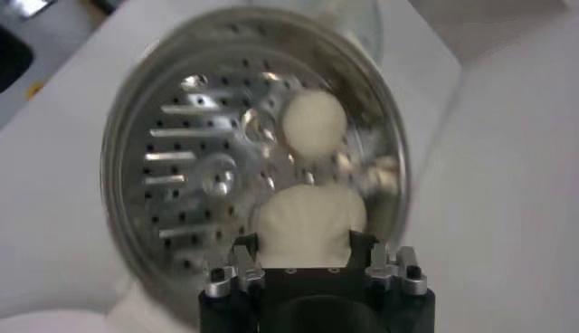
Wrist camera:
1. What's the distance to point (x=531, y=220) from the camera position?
That's 452 mm.
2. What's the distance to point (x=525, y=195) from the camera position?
That's 484 mm.
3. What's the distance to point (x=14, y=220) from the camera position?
That's 354 mm.
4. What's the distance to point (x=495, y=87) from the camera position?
That's 706 mm.
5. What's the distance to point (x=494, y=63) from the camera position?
That's 724 mm.
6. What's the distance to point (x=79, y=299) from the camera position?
That's 375 mm.
